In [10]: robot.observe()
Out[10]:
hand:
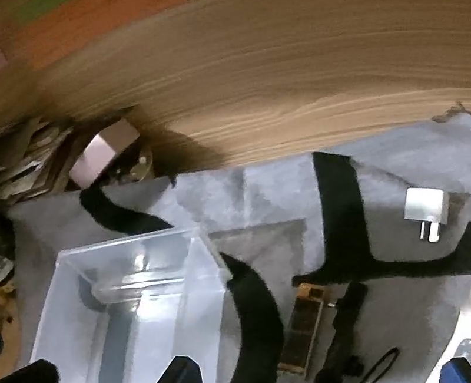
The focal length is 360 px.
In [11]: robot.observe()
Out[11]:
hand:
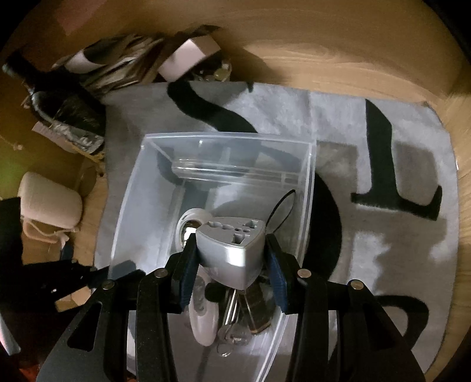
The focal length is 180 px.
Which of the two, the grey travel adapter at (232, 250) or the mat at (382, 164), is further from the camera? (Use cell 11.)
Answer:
mat
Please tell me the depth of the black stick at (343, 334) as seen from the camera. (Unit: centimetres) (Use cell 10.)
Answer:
25.4
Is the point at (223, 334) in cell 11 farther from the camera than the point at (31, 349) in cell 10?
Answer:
No.
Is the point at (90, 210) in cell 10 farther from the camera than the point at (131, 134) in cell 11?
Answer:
Yes.
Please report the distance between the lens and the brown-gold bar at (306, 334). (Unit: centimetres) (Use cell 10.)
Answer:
25.9
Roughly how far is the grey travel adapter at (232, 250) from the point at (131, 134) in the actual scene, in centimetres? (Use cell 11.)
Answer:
23.6
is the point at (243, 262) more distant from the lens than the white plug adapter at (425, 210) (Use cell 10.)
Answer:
Yes.
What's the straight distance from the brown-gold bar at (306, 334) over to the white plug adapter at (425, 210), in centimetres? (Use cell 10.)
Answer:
14.6
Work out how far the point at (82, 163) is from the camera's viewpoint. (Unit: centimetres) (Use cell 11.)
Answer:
32.7
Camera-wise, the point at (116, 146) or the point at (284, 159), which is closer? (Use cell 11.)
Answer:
point at (284, 159)
